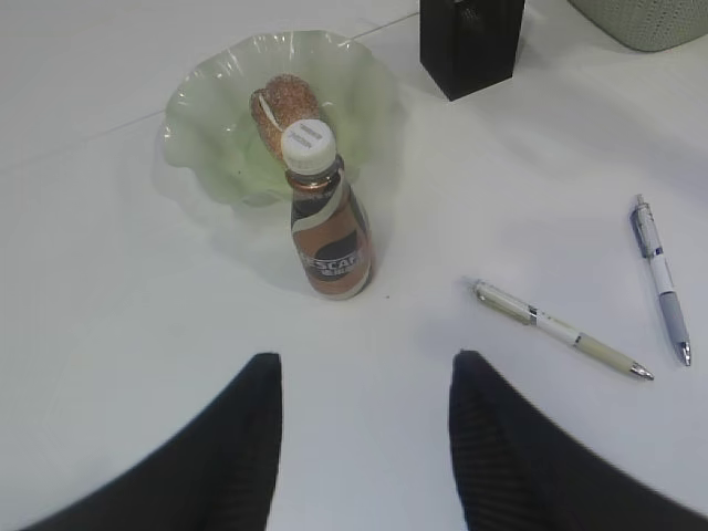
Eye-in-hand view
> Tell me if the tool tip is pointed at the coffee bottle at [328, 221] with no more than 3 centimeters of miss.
no
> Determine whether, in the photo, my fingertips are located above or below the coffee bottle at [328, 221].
below
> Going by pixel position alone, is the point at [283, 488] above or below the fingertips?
below
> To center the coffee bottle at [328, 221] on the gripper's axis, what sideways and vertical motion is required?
left 2.2 centimeters, down 3.9 centimeters
